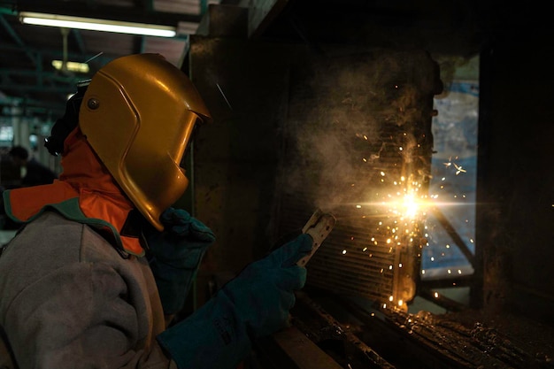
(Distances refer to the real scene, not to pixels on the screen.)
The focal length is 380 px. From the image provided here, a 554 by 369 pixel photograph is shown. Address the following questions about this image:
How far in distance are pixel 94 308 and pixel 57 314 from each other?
0.33 feet

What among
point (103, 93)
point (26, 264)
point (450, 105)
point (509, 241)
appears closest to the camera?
point (26, 264)

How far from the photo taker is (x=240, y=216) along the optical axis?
2.78 m

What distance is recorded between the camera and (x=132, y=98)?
54.8 inches

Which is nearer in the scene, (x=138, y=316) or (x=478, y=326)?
(x=138, y=316)

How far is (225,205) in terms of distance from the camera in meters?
2.76

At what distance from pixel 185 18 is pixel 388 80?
274cm

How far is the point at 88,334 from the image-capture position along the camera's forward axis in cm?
108

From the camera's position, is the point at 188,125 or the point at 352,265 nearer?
the point at 188,125

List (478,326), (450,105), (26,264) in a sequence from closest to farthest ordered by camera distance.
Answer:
(26,264), (478,326), (450,105)

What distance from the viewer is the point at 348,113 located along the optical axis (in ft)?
7.41

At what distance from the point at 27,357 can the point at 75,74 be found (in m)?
8.29

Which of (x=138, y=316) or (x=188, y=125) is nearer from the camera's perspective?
(x=138, y=316)

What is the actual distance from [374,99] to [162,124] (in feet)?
4.08

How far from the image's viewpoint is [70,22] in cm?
361

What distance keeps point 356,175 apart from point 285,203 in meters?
0.65

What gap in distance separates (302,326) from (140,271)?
77cm

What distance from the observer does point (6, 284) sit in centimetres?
108

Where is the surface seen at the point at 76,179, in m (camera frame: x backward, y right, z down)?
(-1.37, -0.72, -0.02)

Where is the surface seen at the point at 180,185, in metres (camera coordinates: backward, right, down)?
(-1.56, -0.39, 0.00)

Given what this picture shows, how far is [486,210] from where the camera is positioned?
8.73 feet

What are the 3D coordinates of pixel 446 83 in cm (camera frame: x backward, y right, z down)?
(-334, 150, -89)

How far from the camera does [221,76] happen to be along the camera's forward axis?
8.80 ft
